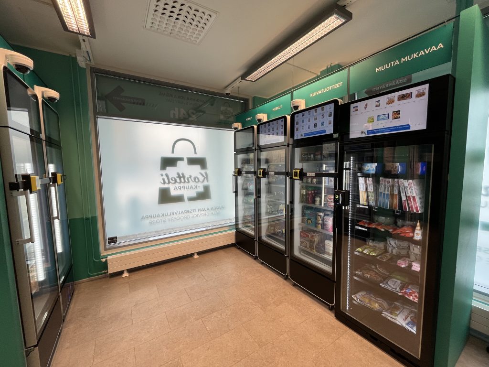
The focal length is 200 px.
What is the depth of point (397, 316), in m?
1.831
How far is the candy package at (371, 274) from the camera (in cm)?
209.2
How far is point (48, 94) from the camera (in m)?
2.201
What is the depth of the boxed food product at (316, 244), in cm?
277.7
